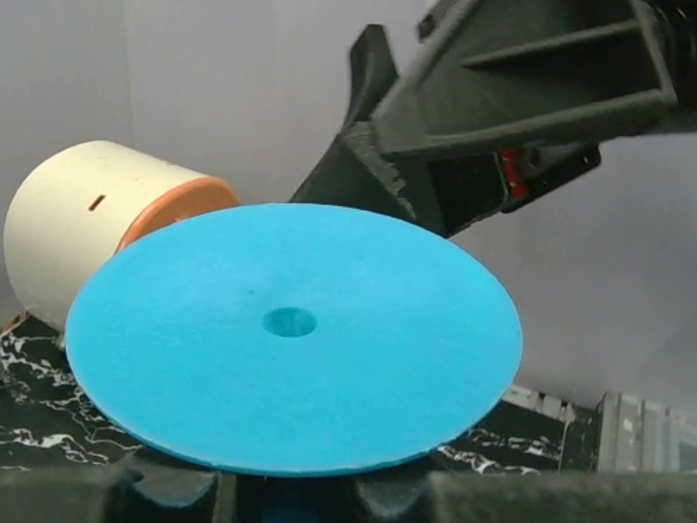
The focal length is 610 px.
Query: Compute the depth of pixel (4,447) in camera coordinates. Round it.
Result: 62 cm or so.
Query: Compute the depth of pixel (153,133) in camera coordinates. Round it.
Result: 89 cm or so.
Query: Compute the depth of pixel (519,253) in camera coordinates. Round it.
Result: 76 cm or so.
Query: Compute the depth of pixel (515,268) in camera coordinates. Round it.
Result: 77 cm or so.
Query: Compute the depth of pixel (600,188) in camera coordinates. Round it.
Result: 68 cm or so.
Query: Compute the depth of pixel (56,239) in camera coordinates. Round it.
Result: 61 cm or so.
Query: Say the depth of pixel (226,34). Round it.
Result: I'd say 76 cm.
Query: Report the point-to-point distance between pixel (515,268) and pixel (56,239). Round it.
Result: Estimated: 53 cm.
